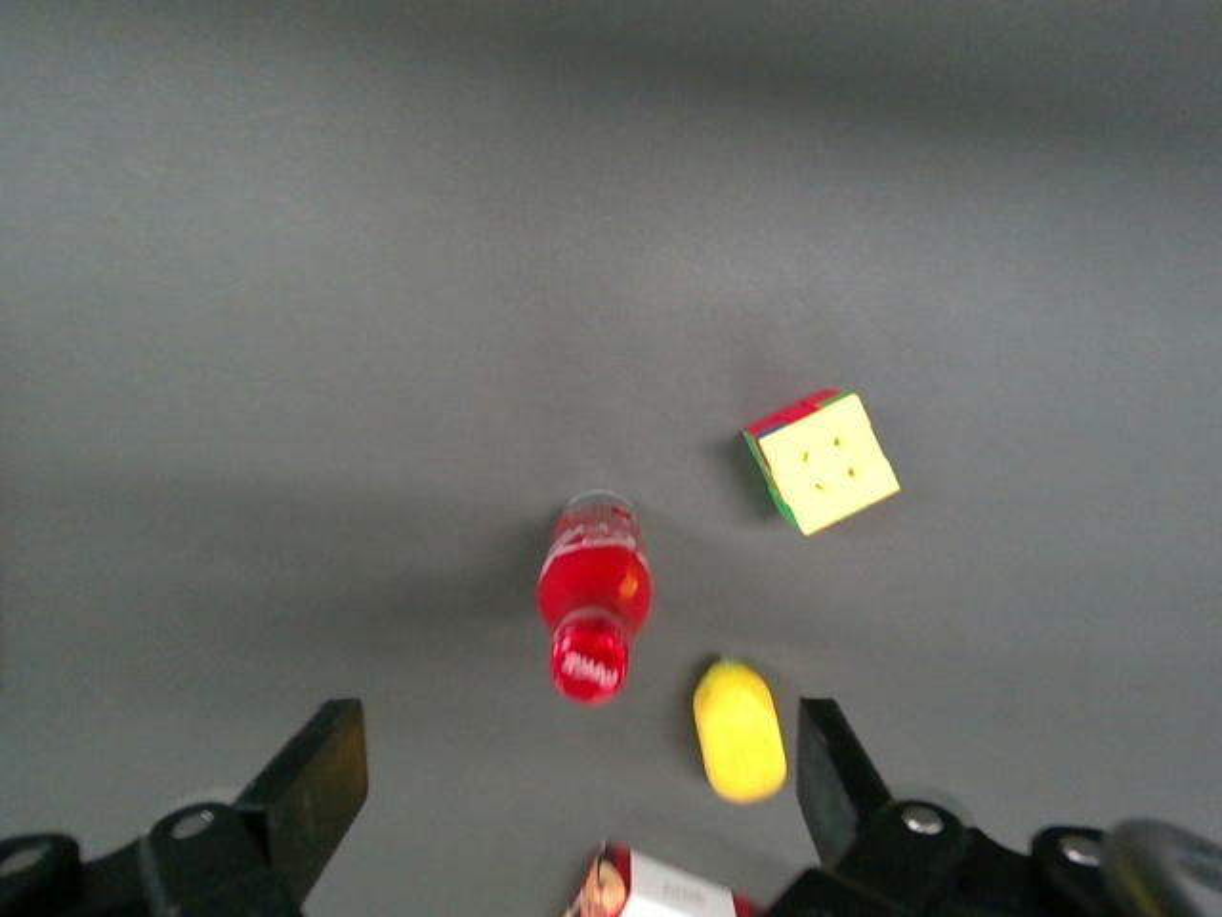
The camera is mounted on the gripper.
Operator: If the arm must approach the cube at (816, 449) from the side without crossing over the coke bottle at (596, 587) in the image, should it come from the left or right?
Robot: right
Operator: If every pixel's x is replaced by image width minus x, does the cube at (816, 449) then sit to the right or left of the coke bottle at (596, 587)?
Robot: left
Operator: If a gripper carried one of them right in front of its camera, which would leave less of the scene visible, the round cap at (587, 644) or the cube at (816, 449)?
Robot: the cube
